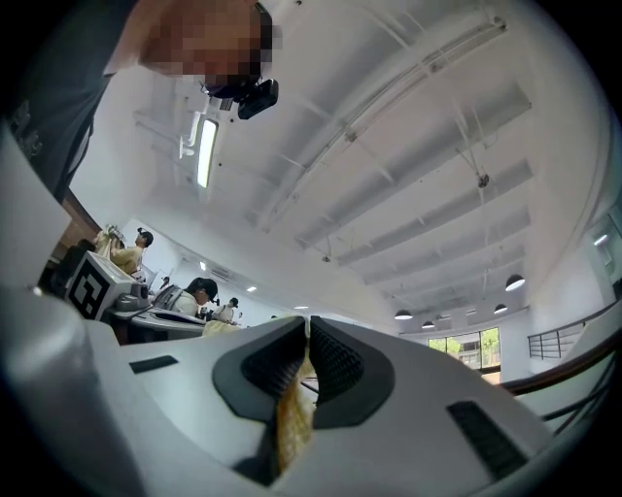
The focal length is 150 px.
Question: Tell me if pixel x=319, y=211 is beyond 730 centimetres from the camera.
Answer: no

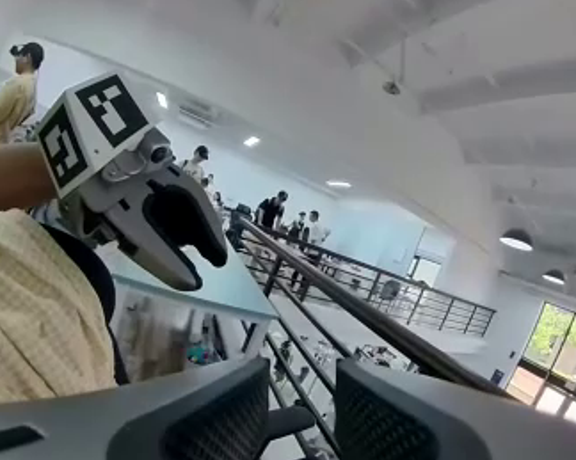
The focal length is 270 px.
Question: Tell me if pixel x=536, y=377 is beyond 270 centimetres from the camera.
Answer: yes

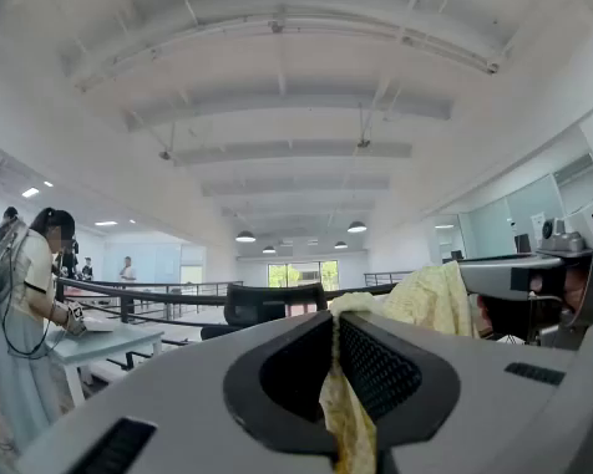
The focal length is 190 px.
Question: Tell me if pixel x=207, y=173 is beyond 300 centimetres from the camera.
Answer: yes

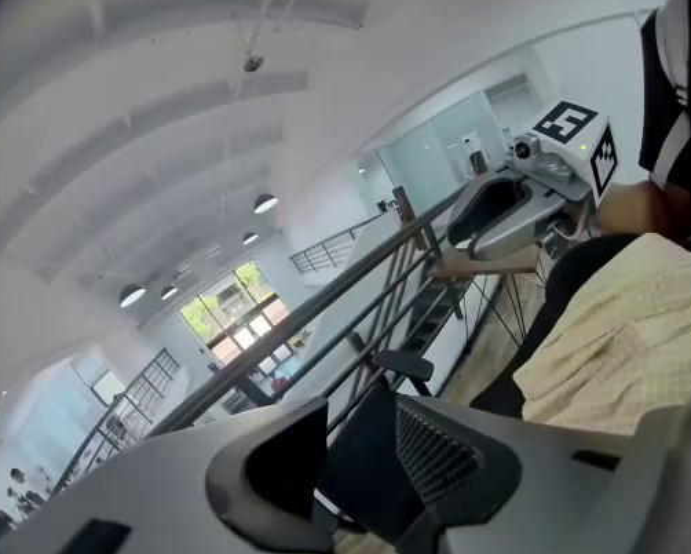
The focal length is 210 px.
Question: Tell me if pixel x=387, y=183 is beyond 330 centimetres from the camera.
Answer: yes

